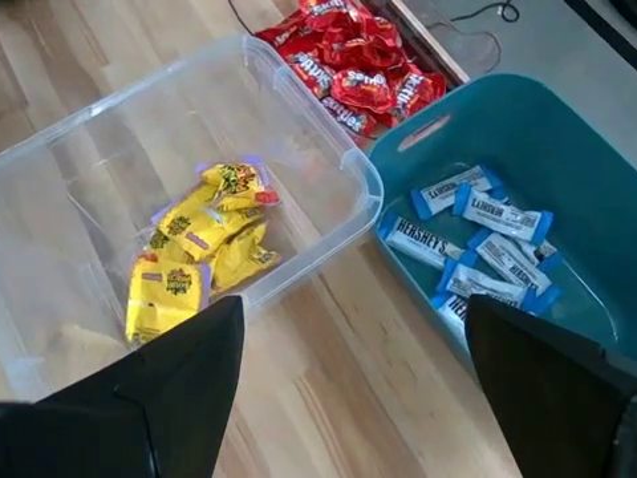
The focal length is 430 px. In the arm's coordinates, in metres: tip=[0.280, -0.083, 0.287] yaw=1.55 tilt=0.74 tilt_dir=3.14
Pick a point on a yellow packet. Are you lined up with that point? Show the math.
Yellow packet: pixel (242, 259)
Going straight down, the gripper lands at: (337, 380)
Error right in the image ≈ -0.087 m
Error up in the image ≈ 0.105 m
Image right, in the arm's axes = (cos(yaw), sin(yaw)) = (cos(1.55), sin(1.55)) = (0.021, 1.000)
Image up, in the arm's axes = (-sin(yaw), cos(yaw)) = (-1.000, 0.021)
Move = error right · image right + error up · image up = -0.087 · (0.021, 1.000) + 0.105 · (-1.000, 0.021) = (-0.107, -0.085) m
Goal = tip + move = (0.280, -0.083) + (-0.107, -0.085) = (0.173, -0.168) m
Distance to move = √((-0.107)² + (-0.085)²) = 0.137 m
Lined up (within 0.02 m)? 0.137 ≥ 0.02, so no
